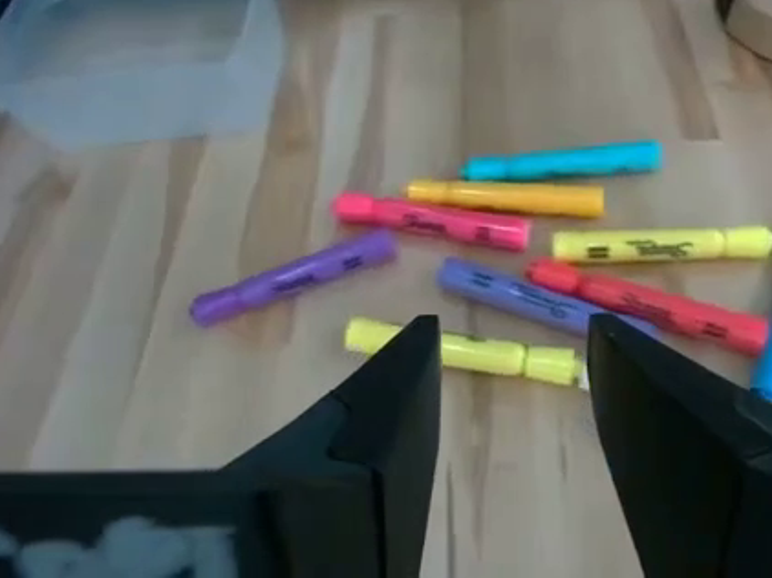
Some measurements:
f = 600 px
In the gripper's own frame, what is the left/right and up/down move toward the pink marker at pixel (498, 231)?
Right by 0.006 m / down by 0.055 m
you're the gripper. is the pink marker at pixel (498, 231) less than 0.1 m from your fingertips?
Nope
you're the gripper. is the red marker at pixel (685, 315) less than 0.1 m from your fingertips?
Nope
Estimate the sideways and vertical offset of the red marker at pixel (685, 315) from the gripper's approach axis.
Right by 0.099 m / down by 0.082 m
